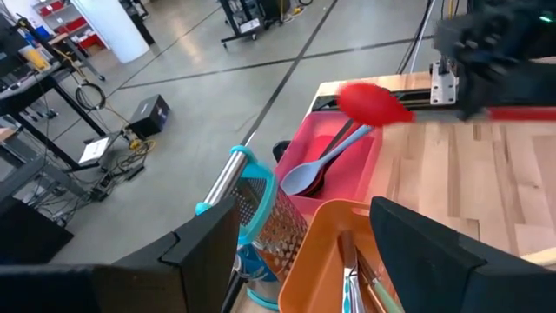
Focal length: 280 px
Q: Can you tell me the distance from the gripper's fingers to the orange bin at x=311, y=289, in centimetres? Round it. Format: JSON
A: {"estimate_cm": 38}
